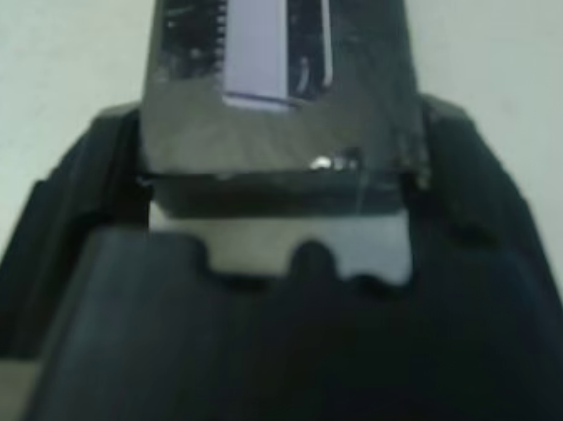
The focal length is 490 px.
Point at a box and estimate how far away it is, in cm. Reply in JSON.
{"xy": [281, 106], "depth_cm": 9.4}
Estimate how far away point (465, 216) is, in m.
0.075
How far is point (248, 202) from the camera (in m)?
0.099
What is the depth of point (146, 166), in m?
0.091
